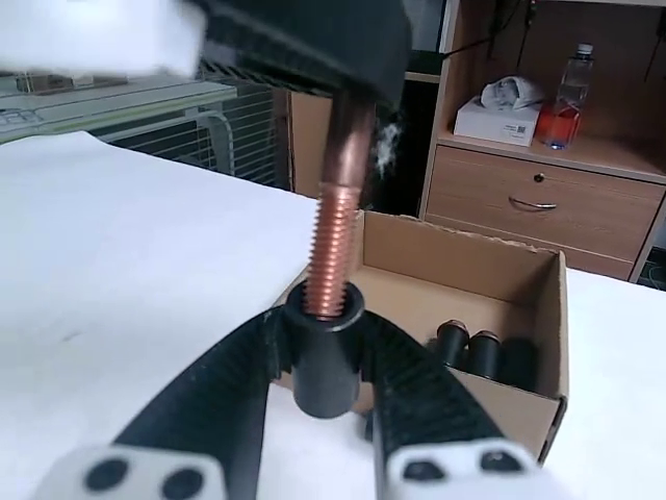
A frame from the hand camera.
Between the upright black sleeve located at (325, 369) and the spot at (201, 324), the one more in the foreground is the upright black sleeve located at (325, 369).
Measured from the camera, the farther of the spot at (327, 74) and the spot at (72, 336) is the spot at (72, 336).
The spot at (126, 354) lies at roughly 0.296 m from the camera.
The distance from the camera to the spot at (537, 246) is 1.100 m.
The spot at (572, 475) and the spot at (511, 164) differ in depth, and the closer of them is the spot at (572, 475).
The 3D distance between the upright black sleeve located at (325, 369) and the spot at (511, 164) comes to 1.026 m.
